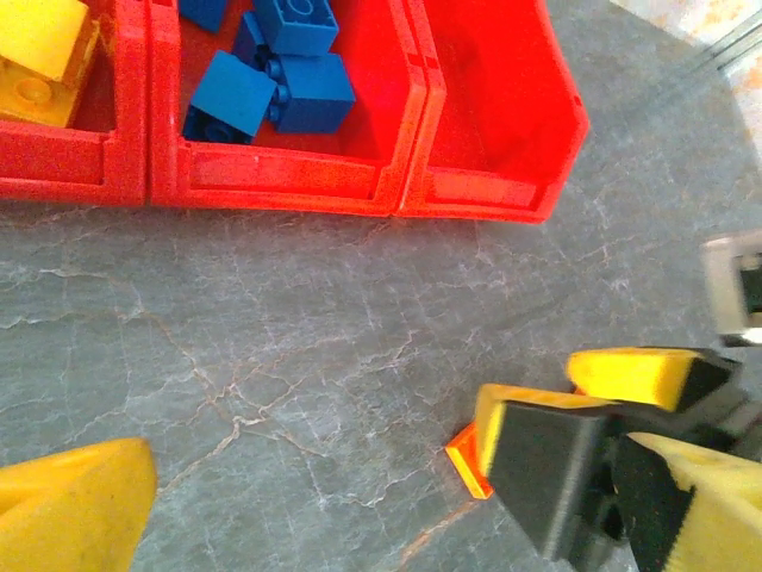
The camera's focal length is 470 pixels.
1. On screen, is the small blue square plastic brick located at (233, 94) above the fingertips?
yes
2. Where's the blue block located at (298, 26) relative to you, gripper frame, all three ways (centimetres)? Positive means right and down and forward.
(-4.1, -8.7, 18.9)
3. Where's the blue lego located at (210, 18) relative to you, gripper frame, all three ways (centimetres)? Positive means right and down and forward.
(-9.6, -9.4, 22.4)
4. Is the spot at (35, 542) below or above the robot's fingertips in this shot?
below
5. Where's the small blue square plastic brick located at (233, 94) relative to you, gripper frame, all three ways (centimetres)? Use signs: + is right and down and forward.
(-7.2, -5.8, 17.1)
